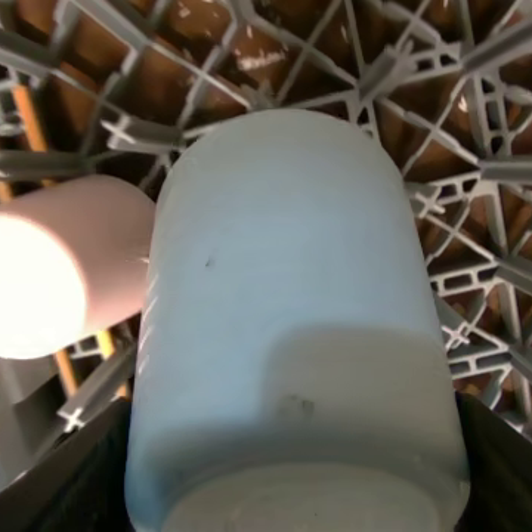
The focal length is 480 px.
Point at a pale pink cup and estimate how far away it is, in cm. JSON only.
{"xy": [40, 263], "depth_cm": 16.7}
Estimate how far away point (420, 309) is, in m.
0.084
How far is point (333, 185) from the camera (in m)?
0.092
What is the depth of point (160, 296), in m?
0.087
